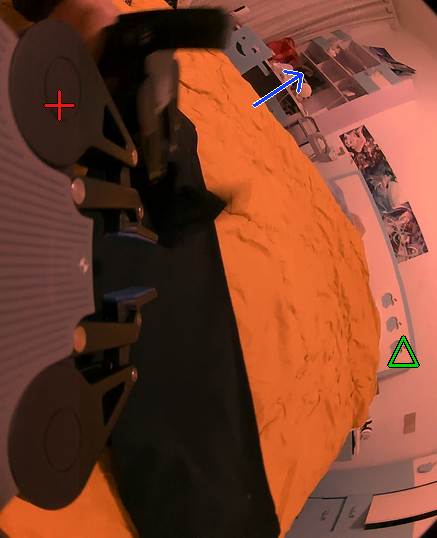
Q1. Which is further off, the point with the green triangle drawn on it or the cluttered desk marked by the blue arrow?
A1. The cluttered desk marked by the blue arrow.

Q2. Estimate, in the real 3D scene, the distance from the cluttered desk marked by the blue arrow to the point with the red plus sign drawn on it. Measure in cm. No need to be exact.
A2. 345 cm.

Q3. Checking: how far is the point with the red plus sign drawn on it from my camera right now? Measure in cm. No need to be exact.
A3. 4 cm.

